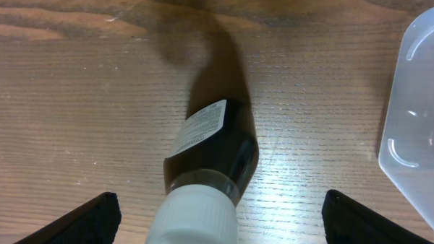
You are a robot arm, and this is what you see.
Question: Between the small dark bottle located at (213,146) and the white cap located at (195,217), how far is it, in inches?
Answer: ~1.5in

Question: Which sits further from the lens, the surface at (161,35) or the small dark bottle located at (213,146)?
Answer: The surface at (161,35)

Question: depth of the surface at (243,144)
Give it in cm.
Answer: ~11.1cm

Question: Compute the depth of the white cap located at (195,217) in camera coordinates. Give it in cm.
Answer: ~7.0cm

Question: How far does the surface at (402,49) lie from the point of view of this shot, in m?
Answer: ~0.145m

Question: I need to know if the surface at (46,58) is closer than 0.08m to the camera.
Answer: No

